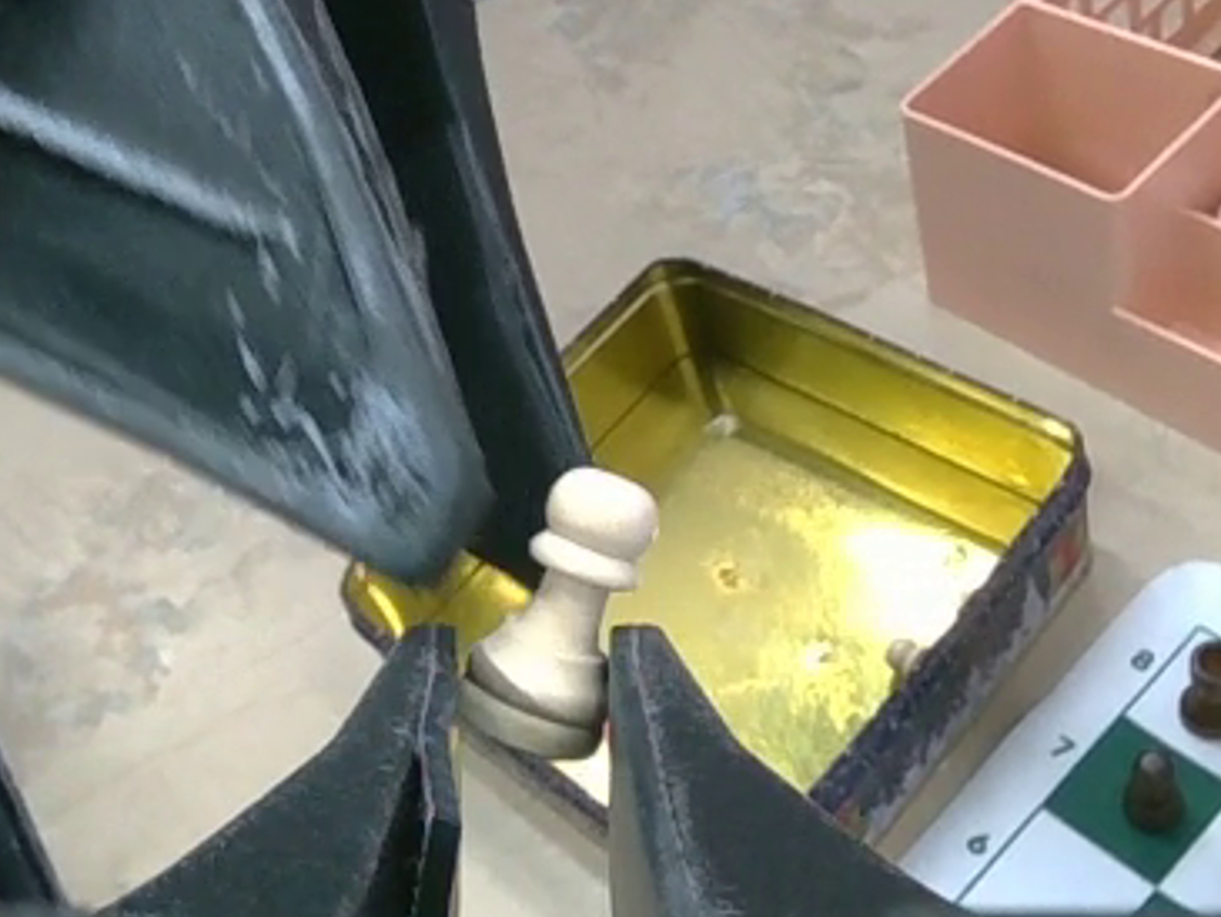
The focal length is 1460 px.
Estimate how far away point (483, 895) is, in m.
0.440
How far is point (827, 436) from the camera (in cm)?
49.7
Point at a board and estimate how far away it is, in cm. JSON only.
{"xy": [1031, 848], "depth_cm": 39.8}
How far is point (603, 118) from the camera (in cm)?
64.9
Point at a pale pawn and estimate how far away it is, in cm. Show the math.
Location: (530, 701)
Edges: (520, 752), (595, 470)
Apparent size = √((595 - 520)² + (752 - 470)²) = 292 px
Real size ≈ 2.8 cm
Depth = focal length × real size / apparent size = 1460 × 2.8 / 292 = 14.0 cm
